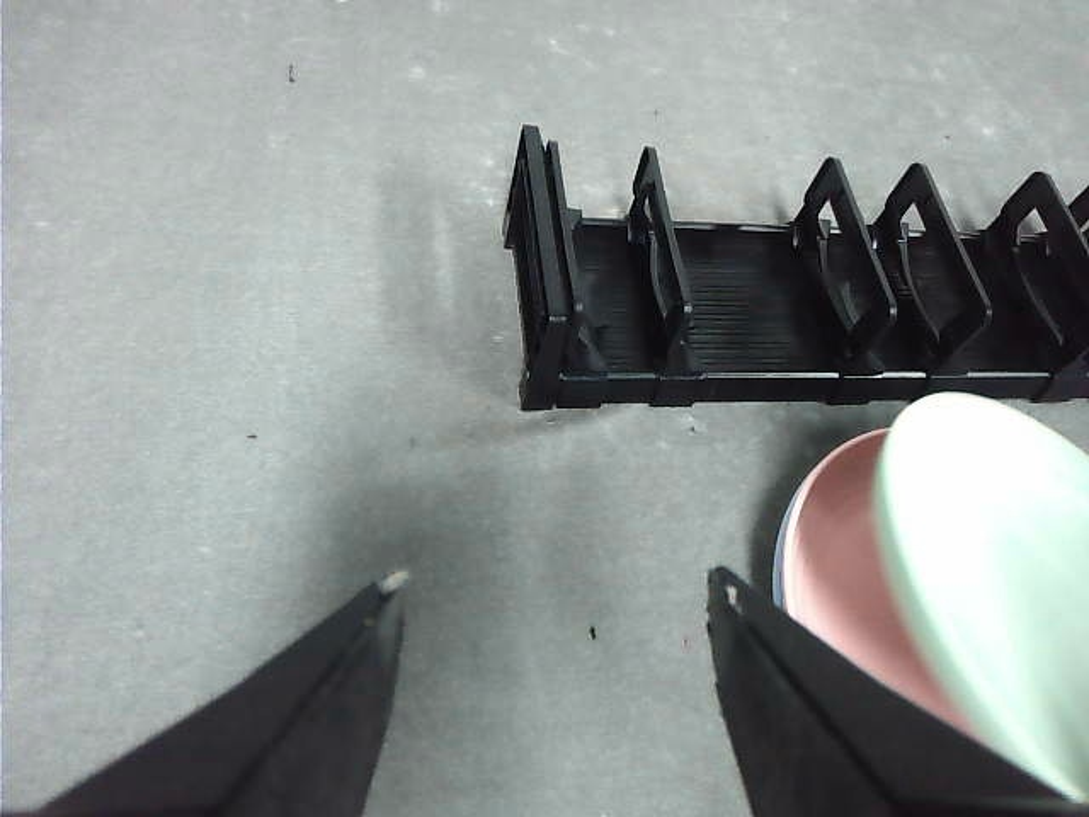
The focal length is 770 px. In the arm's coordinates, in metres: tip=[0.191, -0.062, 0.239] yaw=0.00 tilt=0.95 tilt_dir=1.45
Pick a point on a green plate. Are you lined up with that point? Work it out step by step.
Green plate: at (996, 579)
Going straight down, the gripper lands at: (462, 789)
Offset right in the picture: about 0.202 m
Offset up in the picture: about 0.071 m
Picture right, in the arm's axes = (cos(yaw), sin(yaw)) = (cos(0.00), sin(0.00)) = (1.000, 0.000)
Picture up, in the arm's axes = (-sin(yaw), cos(yaw)) = (0.000, 1.000)
Move = offset right * picture right + offset up * picture up = 0.202 * (1.000, 0.000) + 0.071 * (0.000, 1.000) = (0.202, 0.071) m
Target = tip + move = (0.191, -0.062) + (0.202, 0.071) = (0.393, 0.009) m
Length of the move = sqrt(0.202^2 + 0.071^2) = 0.214 m
Lined up (within 0.02 m)? 0.214 >= 0.02, so no
